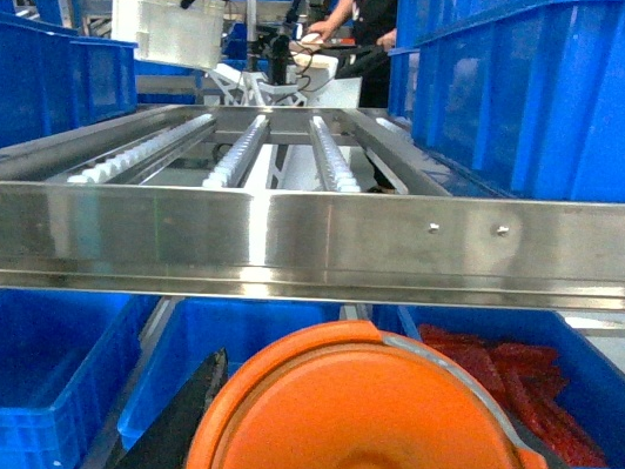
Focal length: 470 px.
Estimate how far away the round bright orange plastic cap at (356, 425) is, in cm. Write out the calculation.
Actual size ≈ 4.4 cm
Edges: (201, 425), (508, 425)
Apparent size = 508 - 201 = 307 px
Distance = focal length × actual size / apparent size = 470 × 4.4 / 307 = 6.7 cm
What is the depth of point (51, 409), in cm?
69.1
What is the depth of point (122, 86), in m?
1.130
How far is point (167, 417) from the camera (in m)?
0.068
